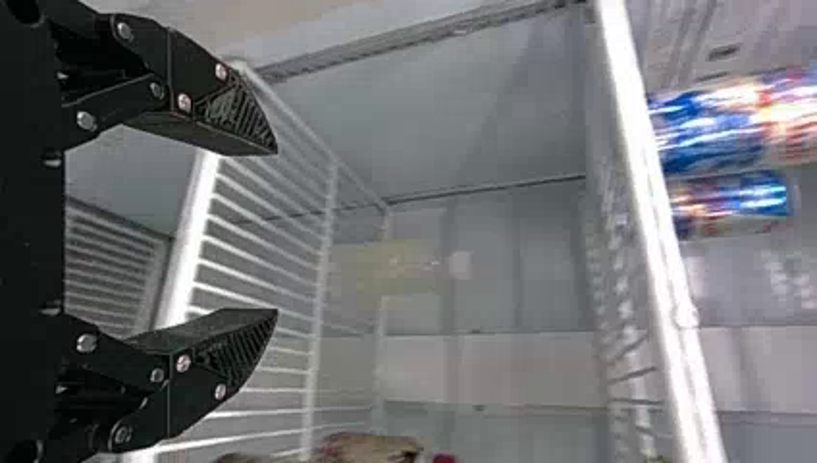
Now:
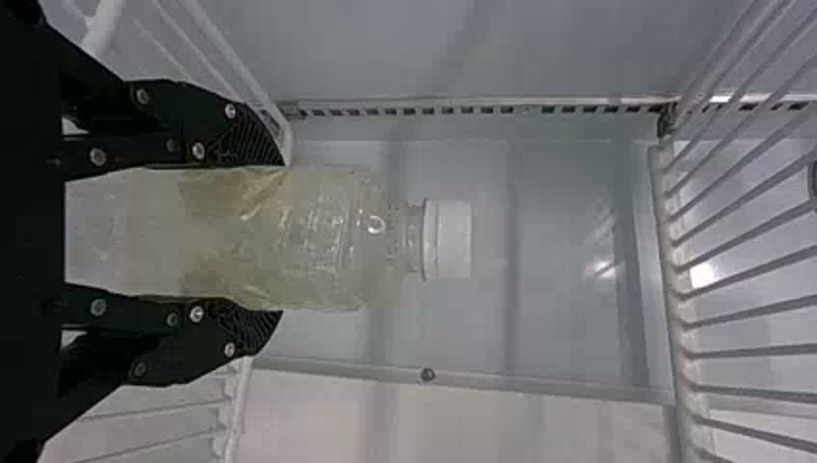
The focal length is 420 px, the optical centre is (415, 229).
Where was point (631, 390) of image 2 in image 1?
[583, 328]
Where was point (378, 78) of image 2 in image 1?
[431, 183]
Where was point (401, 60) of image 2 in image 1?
[441, 175]
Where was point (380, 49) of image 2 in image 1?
[431, 173]
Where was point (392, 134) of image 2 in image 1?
[443, 205]
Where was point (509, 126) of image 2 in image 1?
[505, 194]
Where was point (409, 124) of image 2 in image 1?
[451, 199]
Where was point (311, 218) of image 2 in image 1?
[414, 258]
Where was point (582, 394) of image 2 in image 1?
[555, 331]
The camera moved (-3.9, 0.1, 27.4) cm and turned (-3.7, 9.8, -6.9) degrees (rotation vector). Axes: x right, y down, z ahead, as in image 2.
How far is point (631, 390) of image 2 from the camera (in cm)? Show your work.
In image 1: (583, 328)
Lens distortion: small
Corrected for the turn = (583, 328) rotated by (3.7, -9.8, 6.9) degrees = (492, 310)
Shift in x = 492 − 631 = -139 px
Pixels from centre = 492 − 415 = 77 px
Depth = (focal length × move right − pixels from centre × move ahead) / shift = (420 × (-3.9) − 77 × 27.4) / (-139) = (-1638 − 2109.8) / (-139) = -3747.8 / (-139) = 27.0 cm
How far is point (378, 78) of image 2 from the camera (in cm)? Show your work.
In image 1: (431, 183)
Lens distortion: small
Corrected for the turn = (431, 183) rotated by (3.7, -9.8, 6.9) degrees = (366, 153)
Shift in y = 153 − 78 = 75 px
Pixels from centre = 153 − 229 = -76 px
Depth = (focal length × move down − pixels from centre × move ahead) / shift = (420 × 0.1 − (-76) × 27.4) / 75 = (42 − (-2082.4)) / 75 = 2124.4 / 75 = 28.3 cm
